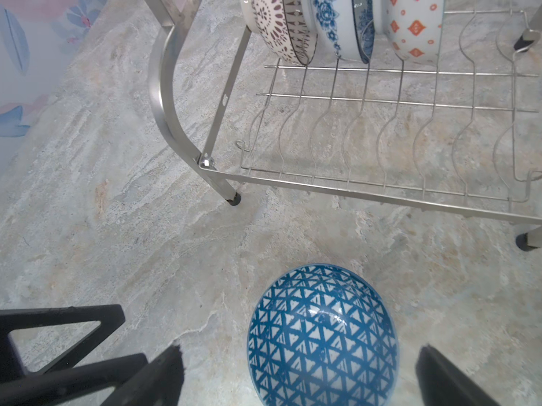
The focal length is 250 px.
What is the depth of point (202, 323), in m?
0.267
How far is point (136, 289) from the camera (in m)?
0.289
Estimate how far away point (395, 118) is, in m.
0.304
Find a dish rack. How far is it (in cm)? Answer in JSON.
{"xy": [398, 182], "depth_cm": 28.0}
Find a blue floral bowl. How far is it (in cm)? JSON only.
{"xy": [322, 339], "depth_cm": 17.7}
